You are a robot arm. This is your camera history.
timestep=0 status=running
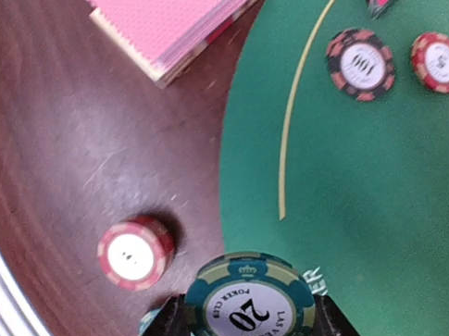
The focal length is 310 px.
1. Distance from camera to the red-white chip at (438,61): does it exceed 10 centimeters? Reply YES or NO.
YES
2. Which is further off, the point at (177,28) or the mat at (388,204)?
the mat at (388,204)
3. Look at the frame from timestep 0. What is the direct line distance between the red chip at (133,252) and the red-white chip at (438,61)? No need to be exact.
22 centimeters
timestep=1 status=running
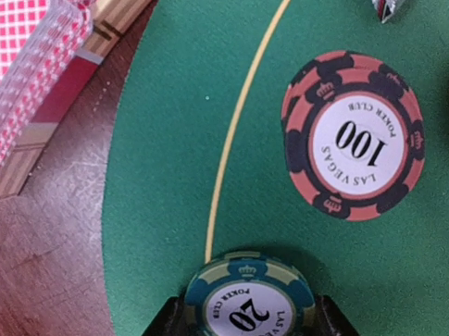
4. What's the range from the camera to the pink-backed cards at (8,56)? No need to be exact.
6 centimeters
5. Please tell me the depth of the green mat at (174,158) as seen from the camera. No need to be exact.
9 centimeters
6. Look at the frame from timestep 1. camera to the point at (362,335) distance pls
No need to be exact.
10 centimeters
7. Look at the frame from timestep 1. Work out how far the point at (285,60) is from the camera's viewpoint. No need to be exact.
9 centimeters
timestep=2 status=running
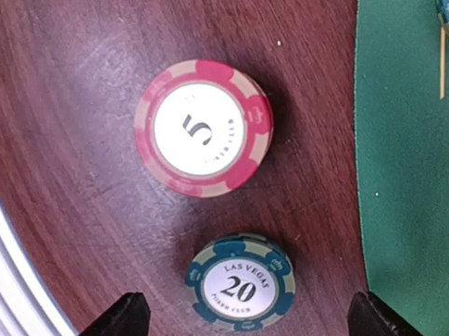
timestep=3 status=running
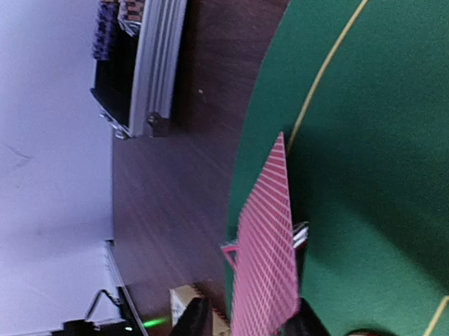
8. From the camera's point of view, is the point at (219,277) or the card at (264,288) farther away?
the point at (219,277)
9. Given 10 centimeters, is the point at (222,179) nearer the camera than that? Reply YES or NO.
NO
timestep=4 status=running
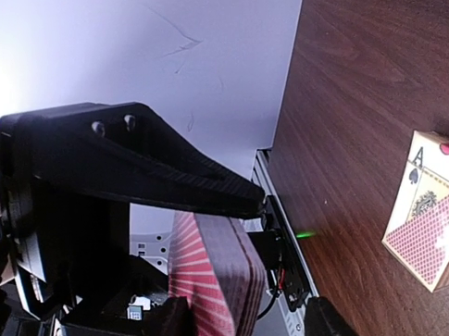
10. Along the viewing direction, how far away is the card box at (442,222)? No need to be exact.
16 centimeters
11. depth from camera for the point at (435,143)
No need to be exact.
17 centimeters
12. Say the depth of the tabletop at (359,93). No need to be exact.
28 centimeters
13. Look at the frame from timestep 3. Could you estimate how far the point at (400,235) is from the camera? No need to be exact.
10 centimeters
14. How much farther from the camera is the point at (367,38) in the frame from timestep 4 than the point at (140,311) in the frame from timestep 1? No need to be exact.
16 centimeters
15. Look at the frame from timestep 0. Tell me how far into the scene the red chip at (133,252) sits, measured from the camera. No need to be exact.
16 centimeters
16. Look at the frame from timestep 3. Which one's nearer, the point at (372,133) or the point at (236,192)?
the point at (372,133)
